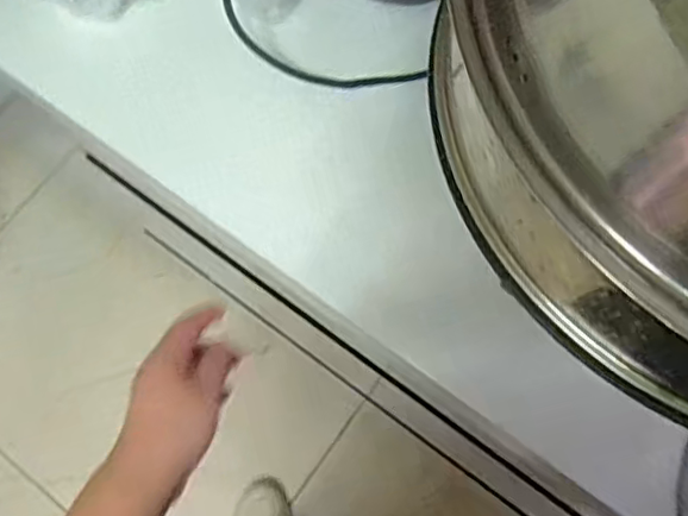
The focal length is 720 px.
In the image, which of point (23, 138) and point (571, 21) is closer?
point (571, 21)

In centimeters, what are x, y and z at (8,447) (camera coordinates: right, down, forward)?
(-69.4, 39.2, 146.8)

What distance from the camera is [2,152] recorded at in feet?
4.723

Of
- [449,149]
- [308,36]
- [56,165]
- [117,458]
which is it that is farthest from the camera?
[56,165]

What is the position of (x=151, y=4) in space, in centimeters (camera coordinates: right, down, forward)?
(-18.1, -23.9, 65.6)

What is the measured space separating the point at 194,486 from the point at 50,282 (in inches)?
21.22

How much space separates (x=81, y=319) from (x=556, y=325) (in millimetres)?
1354

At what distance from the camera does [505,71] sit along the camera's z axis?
29.5 cm

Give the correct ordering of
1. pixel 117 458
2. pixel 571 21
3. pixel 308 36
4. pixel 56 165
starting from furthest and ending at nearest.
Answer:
pixel 56 165 > pixel 308 36 > pixel 117 458 > pixel 571 21

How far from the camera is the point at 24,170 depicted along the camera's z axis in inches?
56.87

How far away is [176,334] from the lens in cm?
47.0

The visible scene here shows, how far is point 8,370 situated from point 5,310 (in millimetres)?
125

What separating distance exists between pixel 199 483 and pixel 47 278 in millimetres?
548

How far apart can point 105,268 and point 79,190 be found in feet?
0.570

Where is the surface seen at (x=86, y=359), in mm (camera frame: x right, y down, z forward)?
(-554, 217, 1524)

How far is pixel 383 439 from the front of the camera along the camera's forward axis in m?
1.344

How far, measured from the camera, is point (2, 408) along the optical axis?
1472 mm

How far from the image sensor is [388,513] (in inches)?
51.95

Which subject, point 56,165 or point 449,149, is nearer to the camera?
point 449,149

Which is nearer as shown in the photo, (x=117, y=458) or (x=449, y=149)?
(x=449, y=149)

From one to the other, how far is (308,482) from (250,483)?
0.108 metres

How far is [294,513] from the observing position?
1.335 meters

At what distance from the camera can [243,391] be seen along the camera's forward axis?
1369 mm
